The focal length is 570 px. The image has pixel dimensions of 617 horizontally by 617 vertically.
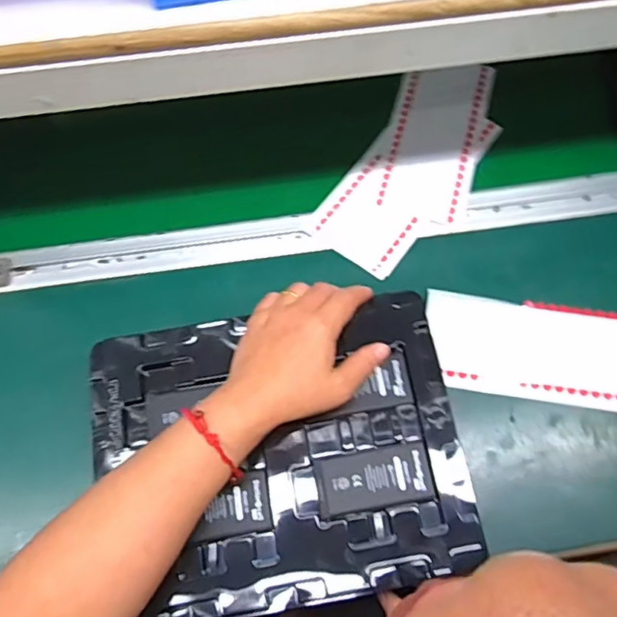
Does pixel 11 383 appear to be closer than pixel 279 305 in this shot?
No

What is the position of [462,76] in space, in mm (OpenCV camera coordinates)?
(171, -257, 630)

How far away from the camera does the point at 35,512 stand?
467mm

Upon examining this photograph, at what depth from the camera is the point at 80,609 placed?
0.344m

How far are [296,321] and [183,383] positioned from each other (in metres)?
0.111

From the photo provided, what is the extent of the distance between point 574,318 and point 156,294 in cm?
38.3

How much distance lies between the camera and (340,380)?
41.9 centimetres

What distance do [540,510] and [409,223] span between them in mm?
282

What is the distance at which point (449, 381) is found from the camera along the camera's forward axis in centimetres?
49.4

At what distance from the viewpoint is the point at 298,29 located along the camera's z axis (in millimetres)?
362

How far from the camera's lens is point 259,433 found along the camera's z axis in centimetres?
40.5

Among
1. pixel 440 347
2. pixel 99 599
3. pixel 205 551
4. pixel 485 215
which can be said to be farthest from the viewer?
pixel 485 215

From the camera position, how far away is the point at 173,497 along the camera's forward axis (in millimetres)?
376

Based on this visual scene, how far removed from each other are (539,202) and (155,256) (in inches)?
15.13

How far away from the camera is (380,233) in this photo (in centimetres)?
54.7

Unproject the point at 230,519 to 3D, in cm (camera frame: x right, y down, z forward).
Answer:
(-5.8, 15.7, 41.9)

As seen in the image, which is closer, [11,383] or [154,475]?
[154,475]

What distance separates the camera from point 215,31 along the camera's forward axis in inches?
14.08

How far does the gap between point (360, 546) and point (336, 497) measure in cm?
3.8

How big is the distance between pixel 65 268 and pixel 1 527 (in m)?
0.236

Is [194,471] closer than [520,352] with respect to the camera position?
Yes

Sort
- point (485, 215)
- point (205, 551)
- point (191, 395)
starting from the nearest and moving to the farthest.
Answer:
point (205, 551) < point (191, 395) < point (485, 215)

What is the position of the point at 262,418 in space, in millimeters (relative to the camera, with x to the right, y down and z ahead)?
(-33, 79, 403)
